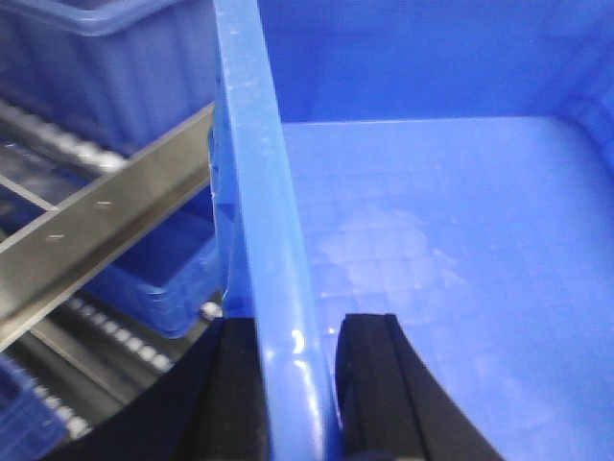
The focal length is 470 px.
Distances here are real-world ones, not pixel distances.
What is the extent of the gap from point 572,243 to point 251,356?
318mm

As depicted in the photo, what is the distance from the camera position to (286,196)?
10.8 cm

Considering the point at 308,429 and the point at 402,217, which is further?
the point at 402,217

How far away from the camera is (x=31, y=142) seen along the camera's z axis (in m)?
0.576

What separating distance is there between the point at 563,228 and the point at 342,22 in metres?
0.214

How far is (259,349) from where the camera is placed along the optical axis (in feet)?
0.312

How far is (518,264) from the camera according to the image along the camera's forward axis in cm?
32.1

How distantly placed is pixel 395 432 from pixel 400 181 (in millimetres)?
280

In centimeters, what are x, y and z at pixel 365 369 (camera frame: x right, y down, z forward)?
(1.3, 2.9, 8.6)

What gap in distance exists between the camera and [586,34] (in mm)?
333

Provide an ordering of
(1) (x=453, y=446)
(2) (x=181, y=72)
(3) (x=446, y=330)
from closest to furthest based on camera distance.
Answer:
(1) (x=453, y=446) → (3) (x=446, y=330) → (2) (x=181, y=72)

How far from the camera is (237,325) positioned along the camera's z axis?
105mm

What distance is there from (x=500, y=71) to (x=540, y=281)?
0.151m

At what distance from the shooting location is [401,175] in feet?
1.129

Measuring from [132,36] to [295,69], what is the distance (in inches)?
8.71

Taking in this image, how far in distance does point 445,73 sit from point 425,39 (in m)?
0.030

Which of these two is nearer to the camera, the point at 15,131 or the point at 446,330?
the point at 446,330

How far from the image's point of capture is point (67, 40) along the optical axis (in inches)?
17.59

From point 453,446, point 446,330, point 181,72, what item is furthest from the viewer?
point 181,72

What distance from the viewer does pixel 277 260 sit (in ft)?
0.355

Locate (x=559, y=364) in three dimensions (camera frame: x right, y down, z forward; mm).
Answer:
(160, 94, 290)

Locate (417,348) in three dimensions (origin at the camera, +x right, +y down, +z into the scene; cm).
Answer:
(7.3, 8.3, 28.4)
